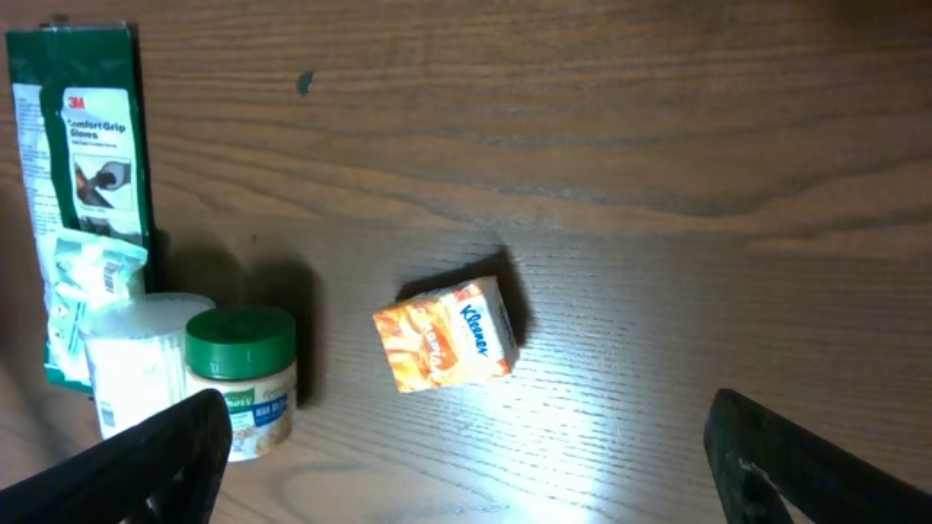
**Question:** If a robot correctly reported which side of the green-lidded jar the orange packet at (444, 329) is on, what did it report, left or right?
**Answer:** Right.

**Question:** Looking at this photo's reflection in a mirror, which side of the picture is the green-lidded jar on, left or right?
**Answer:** Right.

